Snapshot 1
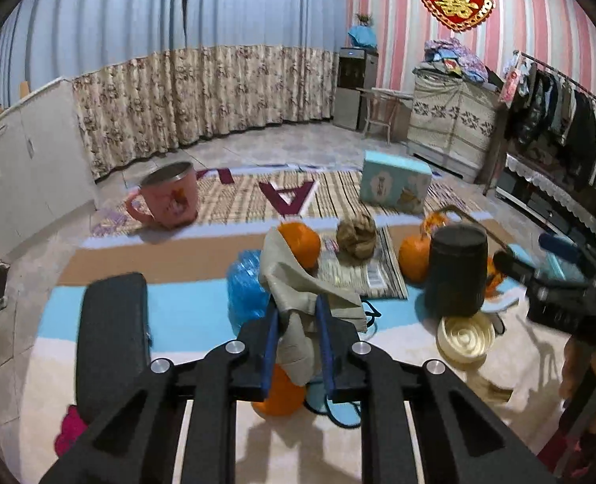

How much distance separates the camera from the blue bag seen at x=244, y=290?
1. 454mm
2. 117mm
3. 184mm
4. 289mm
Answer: 3. 184mm
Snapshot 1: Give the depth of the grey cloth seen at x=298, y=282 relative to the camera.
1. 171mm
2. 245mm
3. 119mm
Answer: 3. 119mm
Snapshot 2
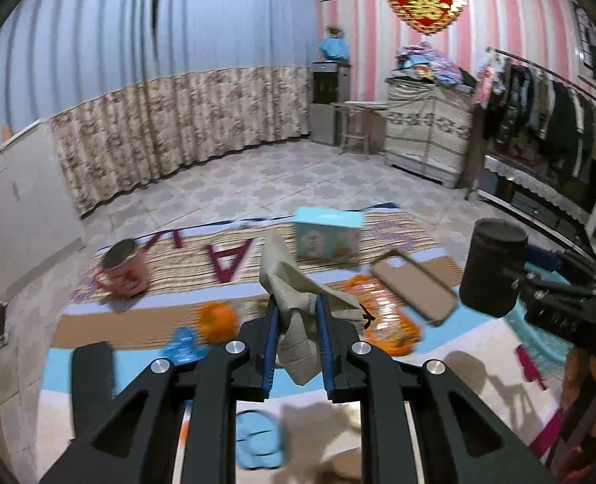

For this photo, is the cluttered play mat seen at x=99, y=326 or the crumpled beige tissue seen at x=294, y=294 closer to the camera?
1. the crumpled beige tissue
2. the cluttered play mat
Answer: 1. the crumpled beige tissue
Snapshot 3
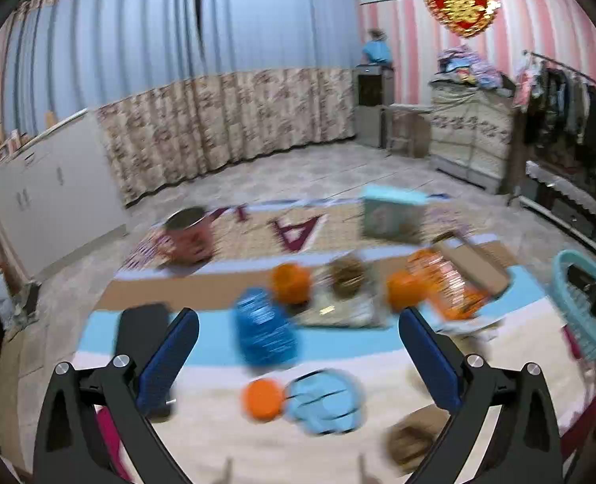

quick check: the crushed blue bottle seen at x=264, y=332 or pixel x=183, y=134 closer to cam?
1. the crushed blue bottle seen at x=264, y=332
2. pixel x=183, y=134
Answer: 1. the crushed blue bottle seen at x=264, y=332
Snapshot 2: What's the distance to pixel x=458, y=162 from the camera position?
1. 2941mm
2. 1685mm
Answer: 2. 1685mm
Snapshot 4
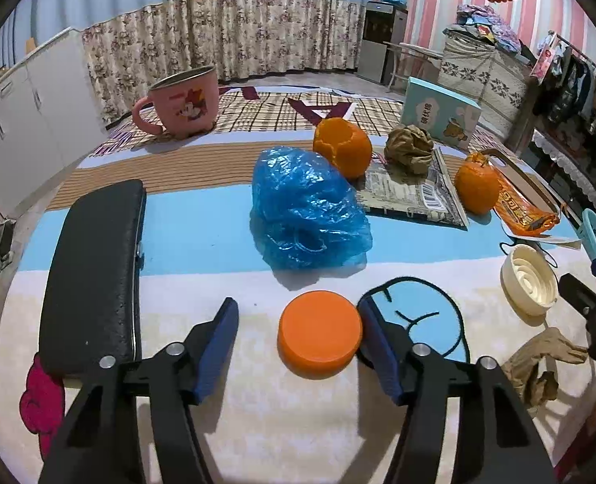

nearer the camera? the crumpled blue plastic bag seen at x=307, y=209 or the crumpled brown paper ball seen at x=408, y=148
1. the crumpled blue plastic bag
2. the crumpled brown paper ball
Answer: 1. the crumpled blue plastic bag
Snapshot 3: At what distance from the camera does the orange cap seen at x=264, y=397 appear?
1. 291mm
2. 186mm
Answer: 2. 186mm
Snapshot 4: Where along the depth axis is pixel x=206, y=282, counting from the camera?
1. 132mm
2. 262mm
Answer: 1. 132mm
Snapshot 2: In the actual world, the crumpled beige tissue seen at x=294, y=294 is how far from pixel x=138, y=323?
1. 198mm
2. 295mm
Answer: 2. 295mm
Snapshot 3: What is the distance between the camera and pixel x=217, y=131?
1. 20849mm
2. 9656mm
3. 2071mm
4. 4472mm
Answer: 3. 2071mm
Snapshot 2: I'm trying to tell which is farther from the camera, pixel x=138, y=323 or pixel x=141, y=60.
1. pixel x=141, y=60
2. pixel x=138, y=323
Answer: 1. pixel x=141, y=60
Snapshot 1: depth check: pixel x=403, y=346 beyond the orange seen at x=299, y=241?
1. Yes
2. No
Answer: 2. No
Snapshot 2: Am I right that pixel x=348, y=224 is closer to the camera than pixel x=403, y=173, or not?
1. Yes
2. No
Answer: 1. Yes
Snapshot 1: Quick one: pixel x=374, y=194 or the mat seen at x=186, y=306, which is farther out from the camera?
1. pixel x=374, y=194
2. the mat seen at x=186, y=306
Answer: 1. pixel x=374, y=194
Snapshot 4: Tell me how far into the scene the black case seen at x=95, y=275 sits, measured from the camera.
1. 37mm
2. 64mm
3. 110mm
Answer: 3. 110mm
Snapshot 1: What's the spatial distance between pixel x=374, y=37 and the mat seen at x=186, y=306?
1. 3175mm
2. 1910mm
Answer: 1. 3175mm
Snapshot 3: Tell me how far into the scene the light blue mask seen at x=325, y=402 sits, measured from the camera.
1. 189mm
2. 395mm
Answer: 1. 189mm
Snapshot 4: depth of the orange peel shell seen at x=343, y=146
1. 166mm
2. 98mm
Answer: 1. 166mm
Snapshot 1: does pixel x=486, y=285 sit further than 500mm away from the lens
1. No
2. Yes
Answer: 1. No
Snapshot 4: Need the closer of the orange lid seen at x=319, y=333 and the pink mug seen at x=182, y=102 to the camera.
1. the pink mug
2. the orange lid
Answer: 2. the orange lid
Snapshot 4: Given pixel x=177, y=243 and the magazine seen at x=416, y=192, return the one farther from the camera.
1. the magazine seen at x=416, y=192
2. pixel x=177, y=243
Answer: 1. the magazine seen at x=416, y=192
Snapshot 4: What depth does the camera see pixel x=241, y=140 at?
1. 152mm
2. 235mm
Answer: 2. 235mm
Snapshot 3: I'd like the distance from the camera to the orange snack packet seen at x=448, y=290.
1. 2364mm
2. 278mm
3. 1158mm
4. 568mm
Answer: 2. 278mm
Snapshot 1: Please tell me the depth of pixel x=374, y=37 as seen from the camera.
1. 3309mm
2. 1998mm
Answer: 2. 1998mm
